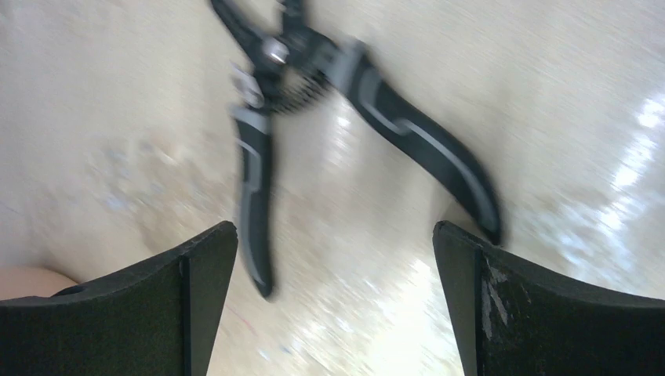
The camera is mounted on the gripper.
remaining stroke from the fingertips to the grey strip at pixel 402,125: 1 in
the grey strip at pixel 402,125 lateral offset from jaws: right: 1 in
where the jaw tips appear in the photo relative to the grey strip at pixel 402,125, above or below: below
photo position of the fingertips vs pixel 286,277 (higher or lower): higher
